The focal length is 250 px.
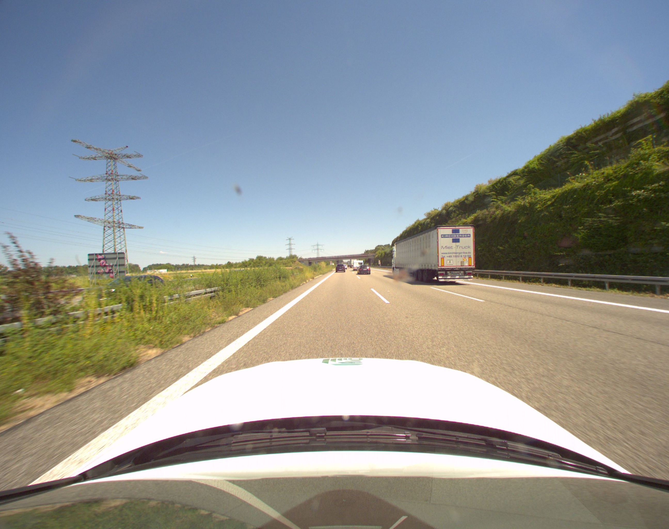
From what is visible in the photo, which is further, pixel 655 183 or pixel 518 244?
pixel 518 244

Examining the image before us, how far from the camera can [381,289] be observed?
14.5 meters

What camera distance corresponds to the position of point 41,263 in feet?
13.8

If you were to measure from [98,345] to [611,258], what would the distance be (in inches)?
880

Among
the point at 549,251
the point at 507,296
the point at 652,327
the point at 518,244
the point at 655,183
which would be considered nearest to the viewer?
the point at 652,327

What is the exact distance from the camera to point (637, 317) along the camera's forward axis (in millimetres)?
6467

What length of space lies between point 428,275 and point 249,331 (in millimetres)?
16177

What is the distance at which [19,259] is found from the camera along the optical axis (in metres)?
4.23

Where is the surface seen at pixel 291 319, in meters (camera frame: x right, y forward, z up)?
(-1.33, 7.01, -1.55)

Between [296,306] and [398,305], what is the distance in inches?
148

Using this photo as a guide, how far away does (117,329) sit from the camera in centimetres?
464

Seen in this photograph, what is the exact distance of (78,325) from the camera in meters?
3.86

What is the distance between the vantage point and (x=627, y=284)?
13.0 meters

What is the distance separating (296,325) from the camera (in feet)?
20.8

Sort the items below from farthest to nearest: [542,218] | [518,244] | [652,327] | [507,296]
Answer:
[518,244] > [542,218] > [507,296] > [652,327]

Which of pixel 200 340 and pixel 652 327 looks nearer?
pixel 200 340

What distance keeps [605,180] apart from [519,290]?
1054cm

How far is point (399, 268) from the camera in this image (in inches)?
1175

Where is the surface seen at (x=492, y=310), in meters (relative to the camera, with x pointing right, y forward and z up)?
(4.82, 7.88, -1.46)

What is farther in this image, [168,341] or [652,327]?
[652,327]

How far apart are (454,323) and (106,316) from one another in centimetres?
743

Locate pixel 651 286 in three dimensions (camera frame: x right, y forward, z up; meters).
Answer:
(14.97, 11.98, -1.09)

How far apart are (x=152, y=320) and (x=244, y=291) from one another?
5.05 m
